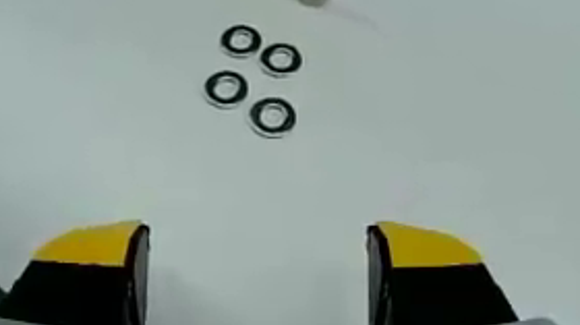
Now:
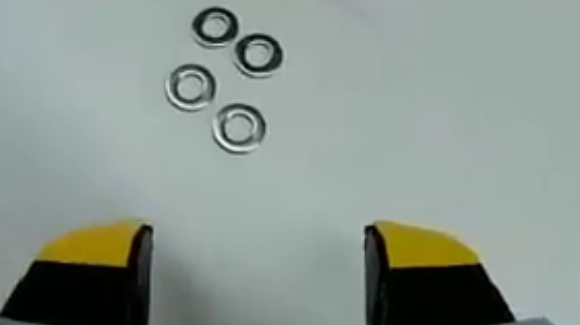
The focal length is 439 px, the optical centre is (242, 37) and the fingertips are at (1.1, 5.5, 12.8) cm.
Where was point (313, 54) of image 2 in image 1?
[330, 59]
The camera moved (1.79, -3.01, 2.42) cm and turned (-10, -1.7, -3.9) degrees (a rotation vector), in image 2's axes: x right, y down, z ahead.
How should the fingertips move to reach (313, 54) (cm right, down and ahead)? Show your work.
In image 1: (330, 59)
Lens distortion: small
Corrected for the turn = (330, 59) rotated by (10, 1.7, 3.9) degrees = (345, -11)
Shift in y = -11 - 54 = -65 px
Pixels from centre = -11 - 37 = -48 px
Depth = (focal length · move down - pixels from centre · move ahead) / shift = (439 · (-3.01) - (-48) · 2.42) / (-65) = (-1321.39 - (-116.16)) / (-65) = -1205.23 / (-65) = 18.5 cm
Right of the camera = (x - centre x) · depth / focal length = (313 - 242) · 18.5 / 439 = 3.0 cm
Down from the camera = (y - centre y) · depth / focal length = (54 - 37) · 18.5 / 439 = 0.7 cm
Offset = (right, down, depth) - fingertips = (3.0, 0.7, 18.5) - (1.1, 5.5, 12.8) = (1.9, -4.8, 5.7) cm
Would closing now pinch that exact spot? no
